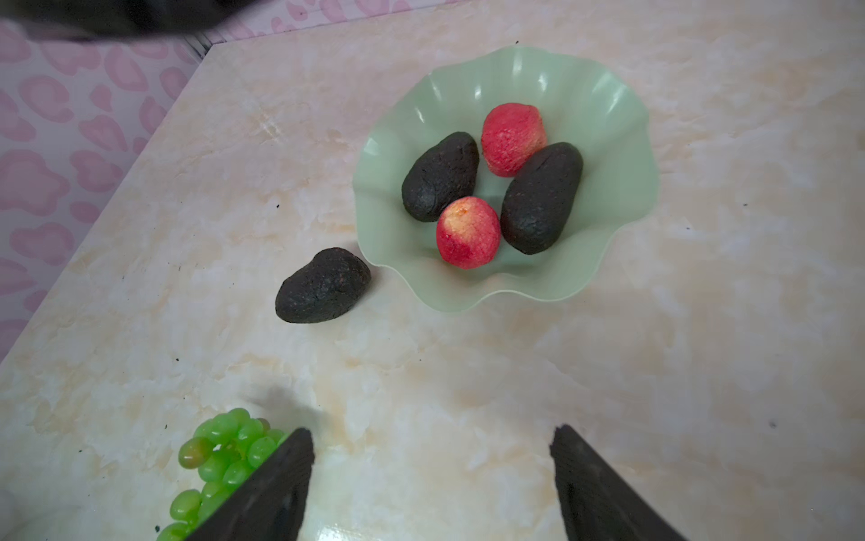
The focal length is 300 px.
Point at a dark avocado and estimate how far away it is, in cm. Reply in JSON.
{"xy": [443, 175], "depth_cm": 25.2}
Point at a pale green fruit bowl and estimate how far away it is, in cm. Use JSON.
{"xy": [593, 111], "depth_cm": 24.0}
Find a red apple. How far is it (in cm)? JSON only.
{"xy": [466, 230], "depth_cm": 22.7}
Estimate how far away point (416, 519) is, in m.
0.209
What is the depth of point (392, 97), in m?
0.386
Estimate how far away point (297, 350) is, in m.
0.285
